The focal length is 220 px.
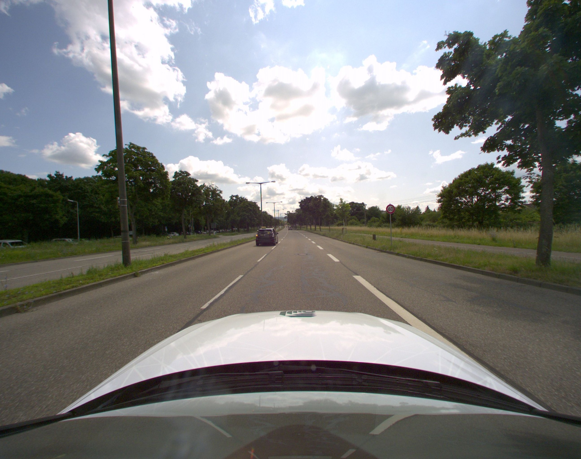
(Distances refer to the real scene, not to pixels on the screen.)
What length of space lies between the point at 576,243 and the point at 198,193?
3977 cm

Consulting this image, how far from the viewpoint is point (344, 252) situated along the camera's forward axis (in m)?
13.7

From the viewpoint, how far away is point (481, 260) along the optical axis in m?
8.25

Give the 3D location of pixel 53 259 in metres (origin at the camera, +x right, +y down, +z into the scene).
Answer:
(-17.23, 2.21, 15.52)

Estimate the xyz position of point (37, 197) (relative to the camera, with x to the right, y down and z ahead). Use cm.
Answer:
(-3621, -426, 3060)

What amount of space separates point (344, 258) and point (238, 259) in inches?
210

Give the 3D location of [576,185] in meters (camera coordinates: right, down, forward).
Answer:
(35.30, -5.35, 27.24)

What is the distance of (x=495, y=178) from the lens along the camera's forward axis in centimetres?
3214

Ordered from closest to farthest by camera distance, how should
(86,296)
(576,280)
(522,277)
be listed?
(86,296), (576,280), (522,277)

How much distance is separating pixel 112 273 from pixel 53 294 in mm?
2041

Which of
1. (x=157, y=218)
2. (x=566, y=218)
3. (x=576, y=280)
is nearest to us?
(x=576, y=280)

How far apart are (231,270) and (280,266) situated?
6.26ft

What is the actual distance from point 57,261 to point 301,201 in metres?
56.6

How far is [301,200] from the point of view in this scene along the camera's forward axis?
6750cm

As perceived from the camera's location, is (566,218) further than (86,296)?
Yes

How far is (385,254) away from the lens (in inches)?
488

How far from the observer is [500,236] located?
1476 cm

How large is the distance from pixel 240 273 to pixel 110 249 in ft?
67.9

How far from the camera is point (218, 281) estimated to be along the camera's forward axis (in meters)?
6.44

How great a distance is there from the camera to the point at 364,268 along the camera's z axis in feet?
26.9

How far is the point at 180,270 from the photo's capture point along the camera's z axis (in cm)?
830

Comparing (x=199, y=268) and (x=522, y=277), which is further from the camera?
(x=199, y=268)

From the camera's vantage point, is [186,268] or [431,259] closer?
[186,268]
